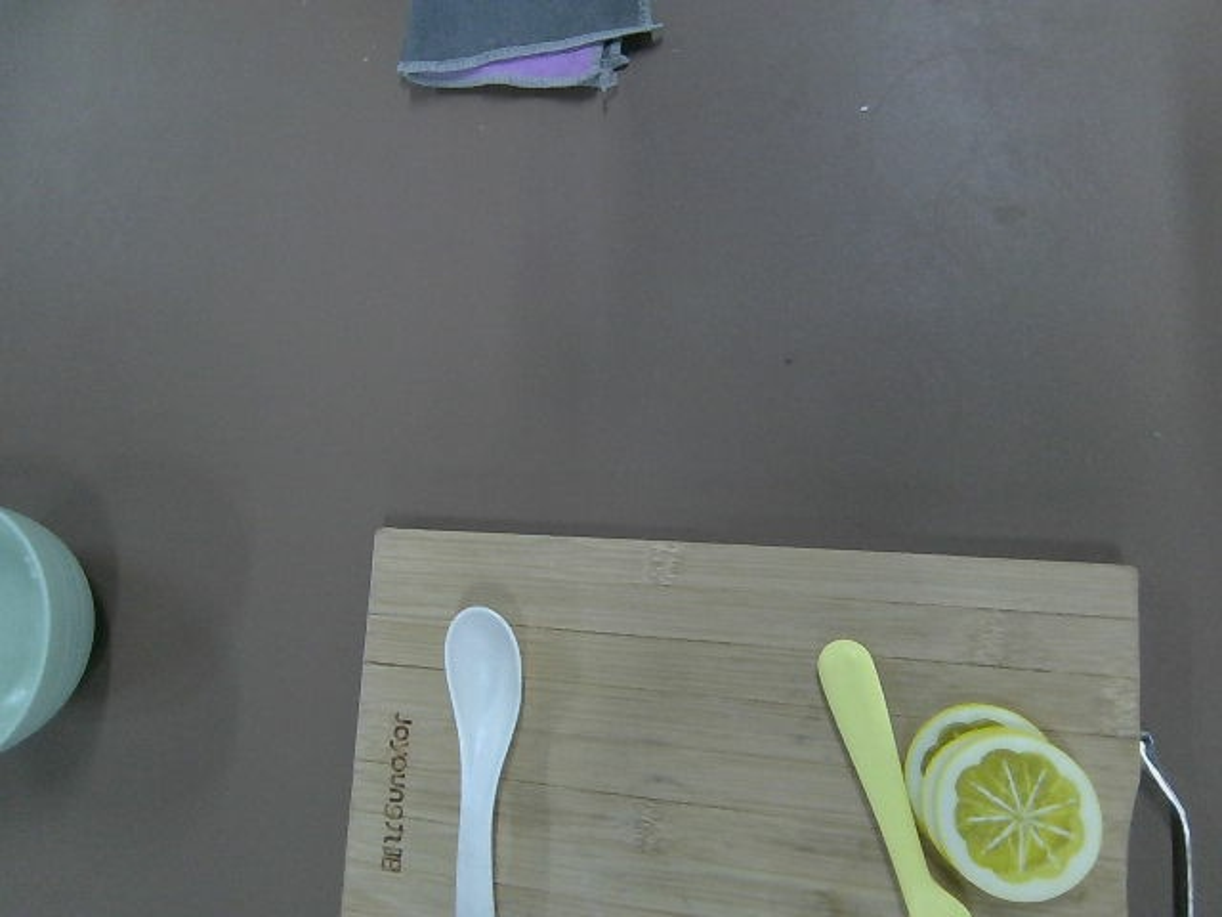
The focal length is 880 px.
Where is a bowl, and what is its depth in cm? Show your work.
Pixel: (44, 591)
Endpoints: (46, 530), (46, 721)
Span in pixels = 721 - 530 = 191 px
Real span ≈ 9.4 cm
Depth = focal length × real span / span in pixels = 880 × 9.4 / 191 = 43.3 cm
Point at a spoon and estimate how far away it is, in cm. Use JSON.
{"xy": [482, 648], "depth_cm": 39.0}
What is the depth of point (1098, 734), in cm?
33.4
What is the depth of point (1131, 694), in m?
0.33
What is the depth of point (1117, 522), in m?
0.36
